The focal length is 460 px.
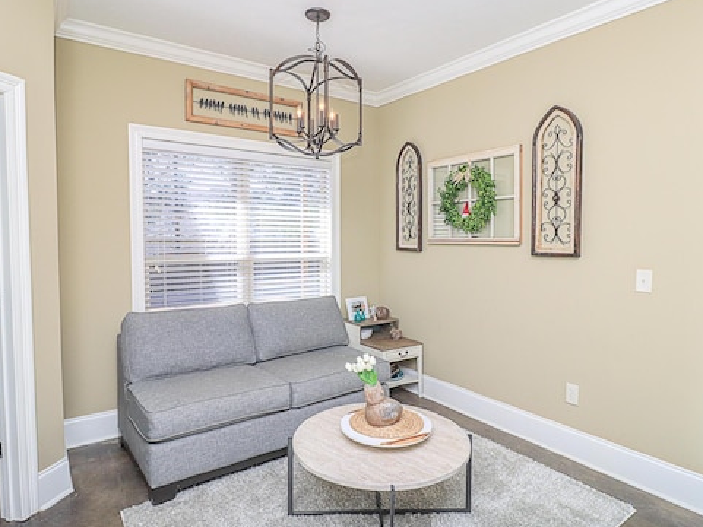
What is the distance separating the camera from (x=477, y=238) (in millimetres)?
3472

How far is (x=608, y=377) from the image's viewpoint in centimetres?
272

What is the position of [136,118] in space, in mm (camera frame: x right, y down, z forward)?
(-1501, -1012, 3195)

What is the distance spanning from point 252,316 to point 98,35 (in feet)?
7.04

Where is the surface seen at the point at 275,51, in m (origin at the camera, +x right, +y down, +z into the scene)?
(-0.56, -1.56, 3.35)

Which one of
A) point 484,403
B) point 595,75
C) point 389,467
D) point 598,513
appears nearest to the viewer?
point 389,467

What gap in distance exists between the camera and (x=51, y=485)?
94.9 inches

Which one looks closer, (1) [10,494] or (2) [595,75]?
(1) [10,494]

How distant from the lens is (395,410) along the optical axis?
2248mm

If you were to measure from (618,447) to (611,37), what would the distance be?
2.40 metres

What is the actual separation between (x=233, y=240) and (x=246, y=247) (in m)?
0.13

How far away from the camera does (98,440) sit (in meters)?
3.13

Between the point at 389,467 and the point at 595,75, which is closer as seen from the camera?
the point at 389,467

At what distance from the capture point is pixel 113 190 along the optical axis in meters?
3.13

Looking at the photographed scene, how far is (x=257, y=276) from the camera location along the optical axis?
3.85 m

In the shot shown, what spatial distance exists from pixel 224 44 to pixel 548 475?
352 centimetres

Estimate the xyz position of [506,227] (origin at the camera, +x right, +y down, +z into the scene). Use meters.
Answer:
(1.12, -0.26, 3.28)

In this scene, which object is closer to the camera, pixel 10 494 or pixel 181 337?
pixel 10 494

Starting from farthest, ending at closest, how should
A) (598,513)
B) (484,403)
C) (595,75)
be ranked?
1. (484,403)
2. (595,75)
3. (598,513)

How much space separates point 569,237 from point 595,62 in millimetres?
1060

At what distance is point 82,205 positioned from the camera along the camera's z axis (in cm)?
302

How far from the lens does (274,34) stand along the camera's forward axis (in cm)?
305

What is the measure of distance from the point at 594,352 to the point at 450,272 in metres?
1.25
